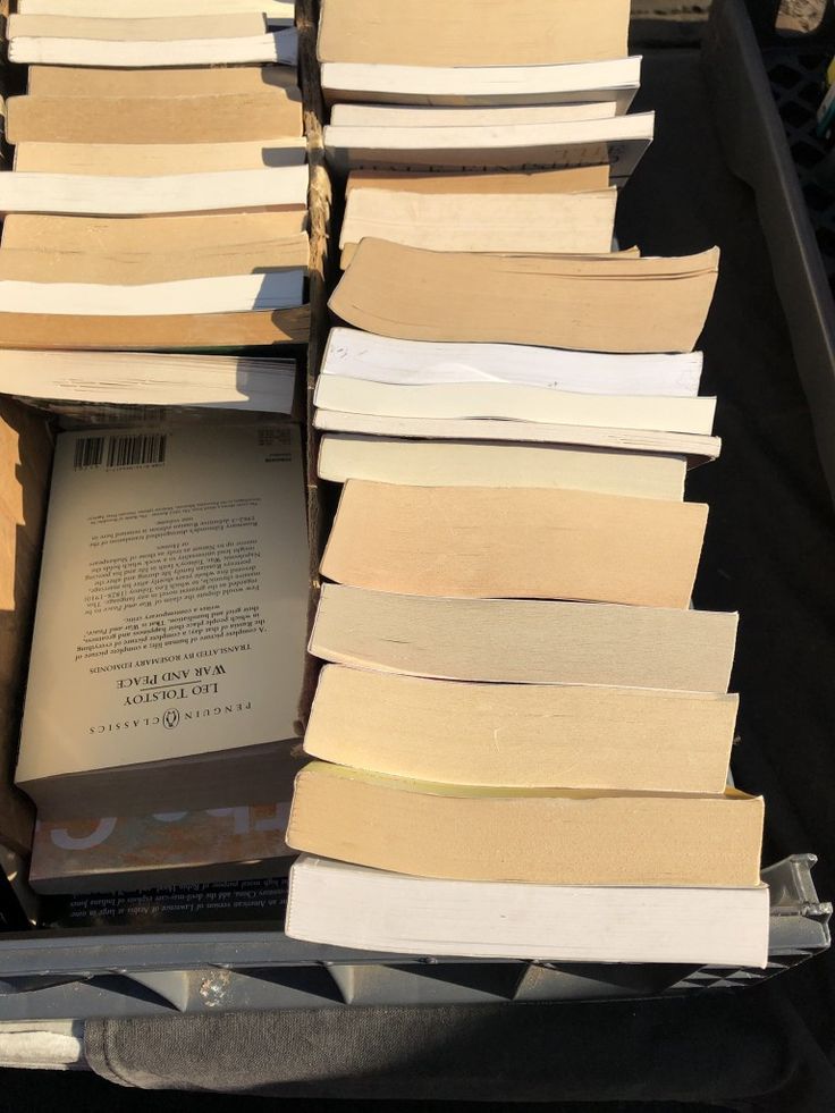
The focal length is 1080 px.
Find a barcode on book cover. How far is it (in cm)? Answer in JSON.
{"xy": [120, 450], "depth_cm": 46.7}
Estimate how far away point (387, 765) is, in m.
0.31
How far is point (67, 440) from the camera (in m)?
0.47
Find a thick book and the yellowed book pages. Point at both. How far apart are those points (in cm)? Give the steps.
Thick book: at (526, 919), depth ≈ 29.9 cm
Yellowed book pages: at (521, 829), depth ≈ 30.4 cm
Difference in the image plane ≈ 2.3 cm
Depth difference = 30.4 - 29.9 = 0.5 cm
Distance = sqrt(difference in the image plane^2 + depth difference^2) = sqrt(2.3^2 + 0.5^2) = 2.4 cm
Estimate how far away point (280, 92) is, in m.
0.44
